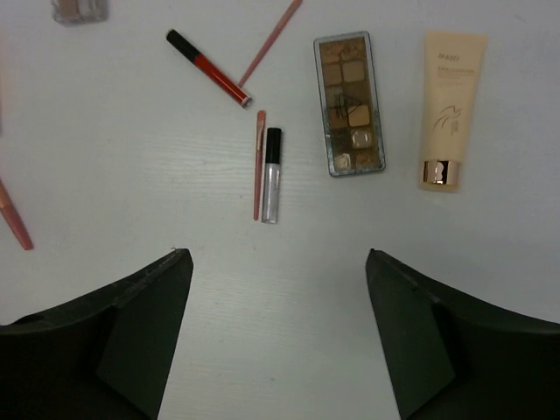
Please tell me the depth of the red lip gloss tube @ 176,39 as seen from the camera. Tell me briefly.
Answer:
I'd estimate 32.8 cm.
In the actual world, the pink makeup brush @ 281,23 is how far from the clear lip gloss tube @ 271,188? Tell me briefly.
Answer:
About 15.7 cm, straight-line.
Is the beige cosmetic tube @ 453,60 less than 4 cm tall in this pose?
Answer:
Yes
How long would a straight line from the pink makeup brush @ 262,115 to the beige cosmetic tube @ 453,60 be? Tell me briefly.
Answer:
approx 17.7 cm
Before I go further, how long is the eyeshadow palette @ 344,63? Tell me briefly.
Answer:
I make the eyeshadow palette @ 344,63 about 12.7 cm.
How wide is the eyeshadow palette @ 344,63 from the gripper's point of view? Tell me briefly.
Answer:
Roughly 5.1 cm.
